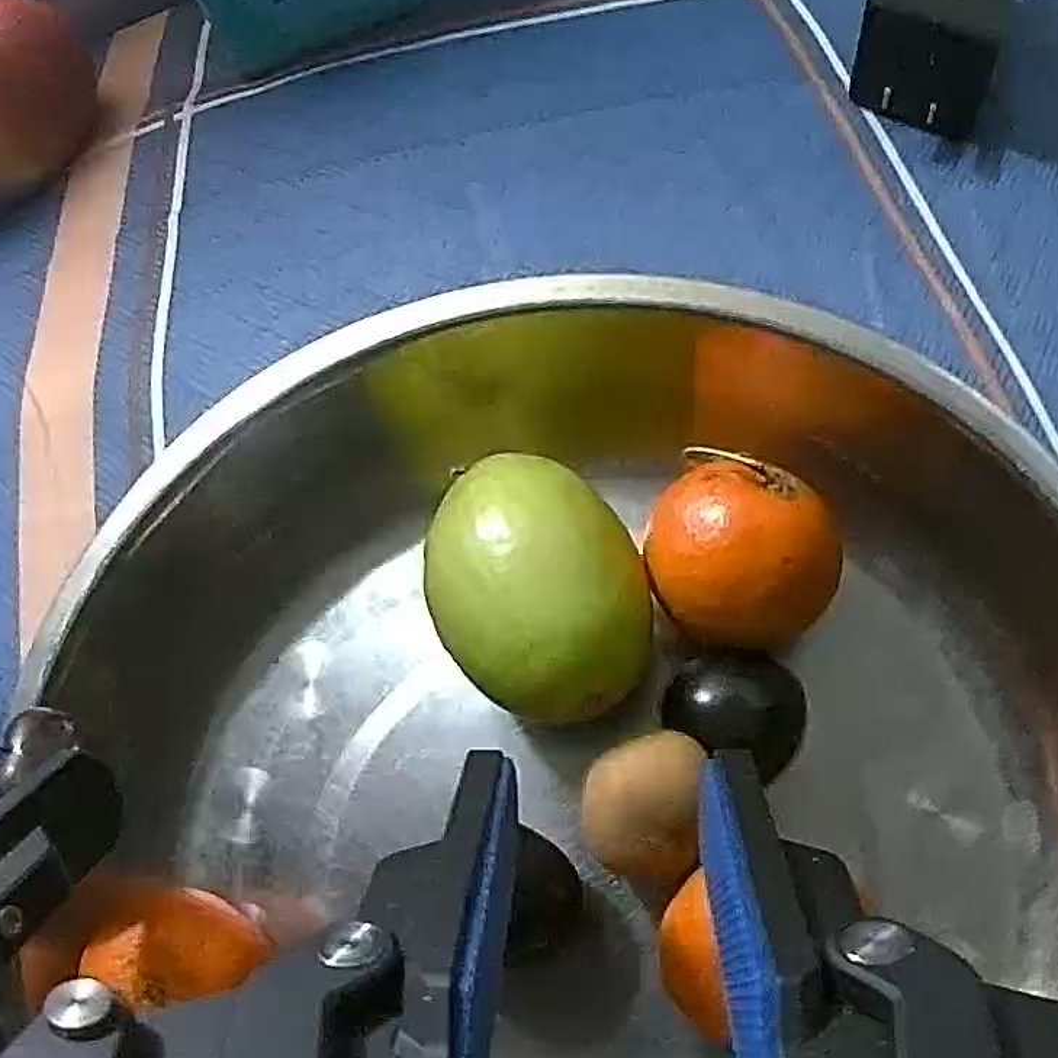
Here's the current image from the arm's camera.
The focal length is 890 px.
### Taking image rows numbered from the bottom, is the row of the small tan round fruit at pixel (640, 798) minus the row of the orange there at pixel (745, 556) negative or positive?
Negative

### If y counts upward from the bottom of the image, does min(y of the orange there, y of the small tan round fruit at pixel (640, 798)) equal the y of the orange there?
No

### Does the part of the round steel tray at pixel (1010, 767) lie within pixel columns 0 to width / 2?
No

